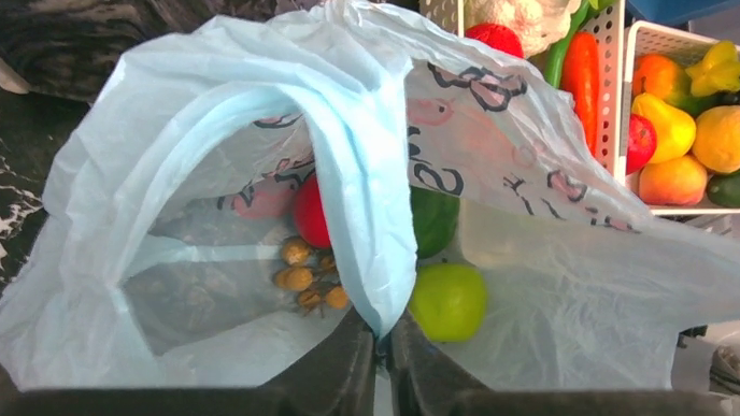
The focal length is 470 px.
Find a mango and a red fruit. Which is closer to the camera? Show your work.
Mango: at (670, 180), depth ≈ 58.8 cm
Red fruit: at (310, 219), depth ≈ 38.1 cm
Comparison: 38.1 < 58.8
Closer: red fruit
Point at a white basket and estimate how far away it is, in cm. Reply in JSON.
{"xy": [654, 39], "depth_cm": 53.9}
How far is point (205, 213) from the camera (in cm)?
38.3
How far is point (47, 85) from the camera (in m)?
0.336
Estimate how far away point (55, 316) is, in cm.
14.2
